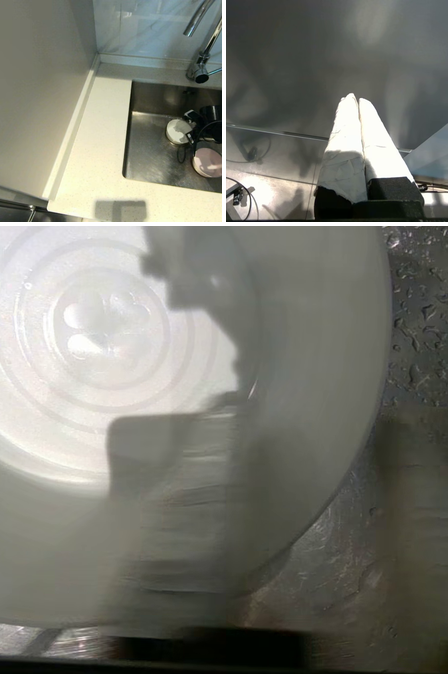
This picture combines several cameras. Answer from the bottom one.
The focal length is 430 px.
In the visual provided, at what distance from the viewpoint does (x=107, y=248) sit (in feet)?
0.401

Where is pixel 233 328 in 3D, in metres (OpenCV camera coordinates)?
(0.003, -0.037, 0.130)

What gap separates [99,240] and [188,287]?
26 mm

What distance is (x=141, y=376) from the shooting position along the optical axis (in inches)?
5.20

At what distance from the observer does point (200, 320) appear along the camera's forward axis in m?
0.129

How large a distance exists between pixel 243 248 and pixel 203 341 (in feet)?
0.094

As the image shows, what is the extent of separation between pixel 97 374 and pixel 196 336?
0.031 meters

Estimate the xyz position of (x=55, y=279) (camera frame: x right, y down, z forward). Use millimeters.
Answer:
(-46, -47, 124)

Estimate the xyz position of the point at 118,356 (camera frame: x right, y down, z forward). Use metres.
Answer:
(-0.030, -0.027, 0.130)

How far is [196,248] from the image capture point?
12.3 cm

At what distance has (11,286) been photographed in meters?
0.125

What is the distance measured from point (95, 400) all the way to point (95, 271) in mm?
36

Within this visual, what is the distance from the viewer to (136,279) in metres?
0.125

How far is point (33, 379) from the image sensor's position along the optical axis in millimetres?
131

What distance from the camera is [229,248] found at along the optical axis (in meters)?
0.123

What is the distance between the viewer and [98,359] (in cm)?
13.0
